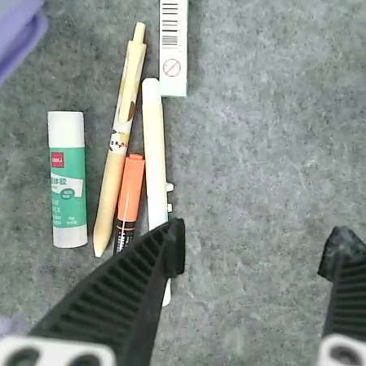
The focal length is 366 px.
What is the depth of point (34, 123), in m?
0.231
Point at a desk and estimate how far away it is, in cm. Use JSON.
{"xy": [314, 97], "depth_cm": 23.0}
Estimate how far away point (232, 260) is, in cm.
23.9
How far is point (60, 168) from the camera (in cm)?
21.6
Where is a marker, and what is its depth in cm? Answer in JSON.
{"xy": [131, 190], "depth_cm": 22.4}
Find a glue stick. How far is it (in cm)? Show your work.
Position in the image: (66, 179)
Edge pixels: (65, 111), (69, 248)
Size in the image = √((69 − 65)² + (248 − 111)²) = 137 px
Actual size ≈ 8.2 cm
Distance = focal length × actual size / size in the image = 366 × 8.2 / 137 = 21.9 cm
